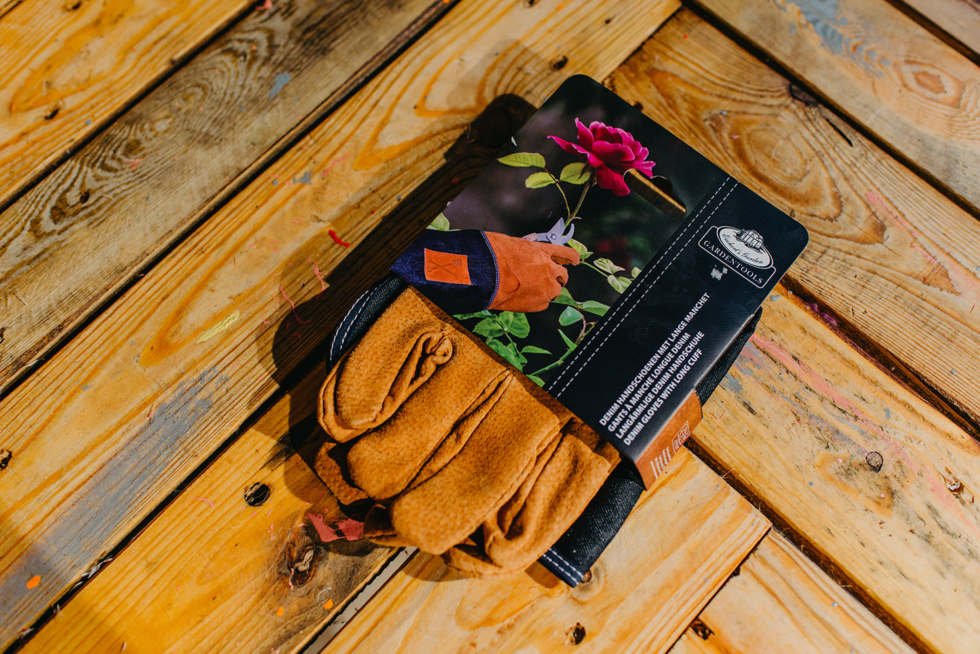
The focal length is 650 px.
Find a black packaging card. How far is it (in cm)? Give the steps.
Location: (607, 266)
Endpoints: (480, 175), (724, 349)
Size in pixels = √((724 - 480)² + (349 - 175)²) = 300 px
Physical size ≈ 13.3 cm
Depth = focal length × physical size / size in pixels = 650 × 13.3 / 300 = 28.8 cm
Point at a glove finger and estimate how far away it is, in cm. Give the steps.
Location: (479, 471)
Endpoints: (413, 541), (548, 398)
Size in pixels = √((548 - 413)² + (541 - 398)²) = 197 px
Physical size ≈ 8.1 cm
Depth = focal length × physical size / size in pixels = 650 × 8.1 / 197 = 26.7 cm
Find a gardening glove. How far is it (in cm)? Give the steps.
Location: (454, 446)
Endpoints: (339, 363), (568, 522)
Size in pixels = √((568 - 339)² + (522 - 363)²) = 279 px
Physical size ≈ 11.7 cm
Depth = focal length × physical size / size in pixels = 650 × 11.7 / 279 = 27.3 cm
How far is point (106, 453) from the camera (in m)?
0.32
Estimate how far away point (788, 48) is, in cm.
37.2
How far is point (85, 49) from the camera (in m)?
0.37
